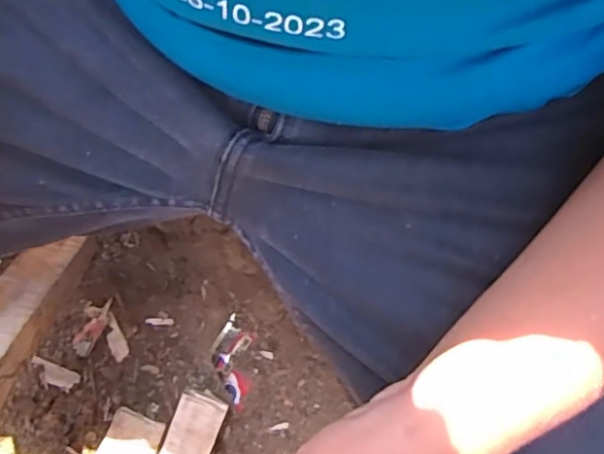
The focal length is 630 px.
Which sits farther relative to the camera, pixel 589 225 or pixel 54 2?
pixel 54 2

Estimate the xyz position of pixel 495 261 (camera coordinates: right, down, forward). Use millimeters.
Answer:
(94, 17, 310)

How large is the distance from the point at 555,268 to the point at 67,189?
0.247m

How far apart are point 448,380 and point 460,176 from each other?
0.345ft

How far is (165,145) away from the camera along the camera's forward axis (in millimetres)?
323

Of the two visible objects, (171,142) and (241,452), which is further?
(241,452)

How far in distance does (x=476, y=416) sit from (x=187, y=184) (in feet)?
0.622

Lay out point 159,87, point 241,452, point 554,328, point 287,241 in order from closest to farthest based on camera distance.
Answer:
point 554,328 < point 159,87 < point 287,241 < point 241,452

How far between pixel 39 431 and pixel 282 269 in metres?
0.330

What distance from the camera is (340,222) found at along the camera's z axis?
321 mm

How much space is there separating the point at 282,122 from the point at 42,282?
236 mm

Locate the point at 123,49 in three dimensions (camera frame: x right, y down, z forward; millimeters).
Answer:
(-86, -85, 301)

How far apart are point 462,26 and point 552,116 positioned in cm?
10.0

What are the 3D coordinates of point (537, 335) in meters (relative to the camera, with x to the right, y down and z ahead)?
(0.090, 0.042, 0.244)

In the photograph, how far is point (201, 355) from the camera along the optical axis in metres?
0.555

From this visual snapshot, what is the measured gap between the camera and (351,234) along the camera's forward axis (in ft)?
1.059

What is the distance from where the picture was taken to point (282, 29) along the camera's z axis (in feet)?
0.790

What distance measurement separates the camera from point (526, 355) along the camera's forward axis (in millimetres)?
244

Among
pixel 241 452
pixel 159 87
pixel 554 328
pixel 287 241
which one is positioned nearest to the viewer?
pixel 554 328

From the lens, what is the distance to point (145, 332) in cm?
56.7

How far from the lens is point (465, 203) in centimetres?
30.8

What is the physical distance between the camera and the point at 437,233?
313 mm

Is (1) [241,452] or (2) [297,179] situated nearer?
(2) [297,179]
